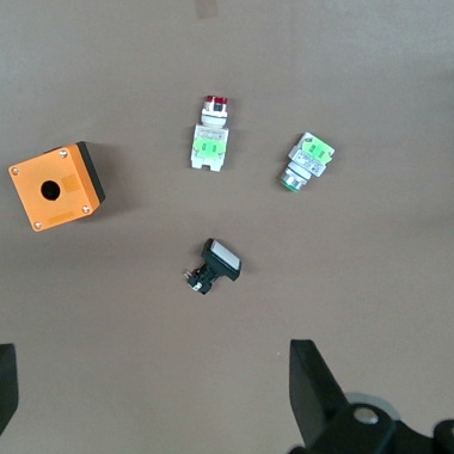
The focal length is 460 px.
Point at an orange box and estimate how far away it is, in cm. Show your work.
Pixel: (57, 184)
Edge pixels: (21, 201), (96, 172)
Apparent span = sqrt((96 - 21)**2 + (201 - 172)**2) = 80 px
Real span ~ 8.7 cm
Depth = focal length * real span / apparent span = 460 * 8.7 / 80 = 50.0 cm
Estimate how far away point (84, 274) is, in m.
0.578
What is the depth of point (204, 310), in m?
0.578
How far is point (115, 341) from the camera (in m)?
0.595
